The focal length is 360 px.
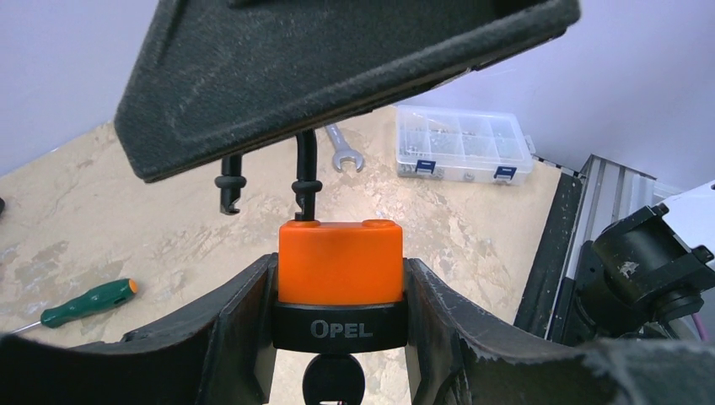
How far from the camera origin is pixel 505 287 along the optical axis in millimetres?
442

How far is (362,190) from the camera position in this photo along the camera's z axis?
21.11 inches

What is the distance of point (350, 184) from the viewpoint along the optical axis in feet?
1.78

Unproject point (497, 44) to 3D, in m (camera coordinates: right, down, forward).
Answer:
(0.022, -0.026, 0.058)

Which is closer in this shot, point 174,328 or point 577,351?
point 577,351

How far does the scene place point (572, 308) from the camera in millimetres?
414

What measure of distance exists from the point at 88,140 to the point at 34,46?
0.464 ft

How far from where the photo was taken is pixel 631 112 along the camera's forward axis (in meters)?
0.53

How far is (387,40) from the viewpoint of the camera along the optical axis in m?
0.06

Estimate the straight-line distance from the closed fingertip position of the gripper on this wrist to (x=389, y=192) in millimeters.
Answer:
393

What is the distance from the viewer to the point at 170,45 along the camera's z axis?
0.220ft

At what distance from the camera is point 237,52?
0.07 m

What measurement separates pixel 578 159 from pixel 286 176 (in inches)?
19.45

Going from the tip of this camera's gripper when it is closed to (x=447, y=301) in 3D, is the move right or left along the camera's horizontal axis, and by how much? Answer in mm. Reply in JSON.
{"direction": "right", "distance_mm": 30}

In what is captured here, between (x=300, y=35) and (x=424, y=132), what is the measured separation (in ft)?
1.71

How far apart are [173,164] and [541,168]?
621 millimetres

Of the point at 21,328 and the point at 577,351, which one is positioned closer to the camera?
the point at 577,351

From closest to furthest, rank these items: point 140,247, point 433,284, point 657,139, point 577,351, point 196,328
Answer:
point 577,351
point 196,328
point 433,284
point 140,247
point 657,139

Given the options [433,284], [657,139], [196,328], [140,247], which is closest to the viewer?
[196,328]

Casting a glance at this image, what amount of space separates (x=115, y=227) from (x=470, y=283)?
0.46 m

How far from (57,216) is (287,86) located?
1.859 ft

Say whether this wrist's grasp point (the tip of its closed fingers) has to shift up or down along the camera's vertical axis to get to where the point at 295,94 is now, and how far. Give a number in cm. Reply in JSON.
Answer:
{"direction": "up", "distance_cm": 4.5}

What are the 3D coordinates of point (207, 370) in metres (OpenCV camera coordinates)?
(-0.032, 0.034, 0.075)

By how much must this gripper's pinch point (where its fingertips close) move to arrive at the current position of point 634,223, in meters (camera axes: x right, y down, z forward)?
(0.256, -0.008, 0.180)

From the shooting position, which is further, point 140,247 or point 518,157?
point 518,157

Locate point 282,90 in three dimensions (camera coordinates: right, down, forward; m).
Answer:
(-0.015, -0.021, 0.067)

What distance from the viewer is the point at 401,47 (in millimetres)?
63
